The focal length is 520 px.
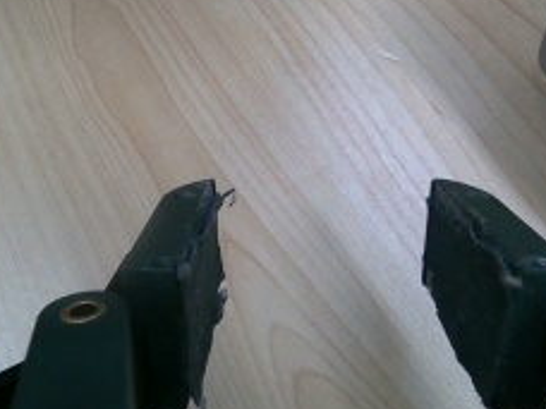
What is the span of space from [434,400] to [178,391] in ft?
0.300

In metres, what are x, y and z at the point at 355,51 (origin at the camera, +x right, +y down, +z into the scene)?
(0.029, -0.054, 0.181)

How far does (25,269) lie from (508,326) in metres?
0.153

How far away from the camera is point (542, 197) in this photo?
155 millimetres

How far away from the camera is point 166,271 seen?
0.071m

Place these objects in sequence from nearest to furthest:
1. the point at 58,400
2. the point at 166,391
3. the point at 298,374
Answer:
1. the point at 58,400
2. the point at 166,391
3. the point at 298,374

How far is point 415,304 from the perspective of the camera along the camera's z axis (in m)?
0.150

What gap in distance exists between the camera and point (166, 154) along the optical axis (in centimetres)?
17.9

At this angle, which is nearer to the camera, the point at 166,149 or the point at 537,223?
the point at 537,223

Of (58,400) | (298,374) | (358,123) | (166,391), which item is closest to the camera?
(58,400)

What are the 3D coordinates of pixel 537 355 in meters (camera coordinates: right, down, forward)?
(0.037, 0.021, 0.073)

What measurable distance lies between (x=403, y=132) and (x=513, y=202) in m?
0.040

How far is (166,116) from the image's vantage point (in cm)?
18.4

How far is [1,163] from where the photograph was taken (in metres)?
0.189

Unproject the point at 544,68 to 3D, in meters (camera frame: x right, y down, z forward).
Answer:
(0.088, -0.044, 0.164)

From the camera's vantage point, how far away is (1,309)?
17.0 cm

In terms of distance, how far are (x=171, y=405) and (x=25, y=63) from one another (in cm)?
17.2

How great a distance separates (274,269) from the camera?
16.0cm

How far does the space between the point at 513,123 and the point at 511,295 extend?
0.363ft

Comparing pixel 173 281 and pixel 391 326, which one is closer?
pixel 173 281

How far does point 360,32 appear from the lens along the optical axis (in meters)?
0.184

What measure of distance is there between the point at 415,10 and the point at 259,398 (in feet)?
0.460
